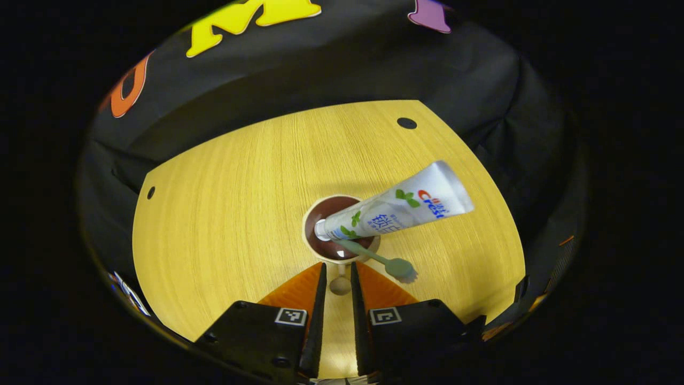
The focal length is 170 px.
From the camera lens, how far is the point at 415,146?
0.29 metres

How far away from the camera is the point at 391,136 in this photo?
30.7cm

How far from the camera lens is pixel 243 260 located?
214mm

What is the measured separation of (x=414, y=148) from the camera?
0.957 ft

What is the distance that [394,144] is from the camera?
297mm

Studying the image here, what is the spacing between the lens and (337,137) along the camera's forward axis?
0.31 metres

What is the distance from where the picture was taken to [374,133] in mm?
313

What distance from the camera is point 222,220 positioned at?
9.63 inches

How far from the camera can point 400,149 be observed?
29.1 cm
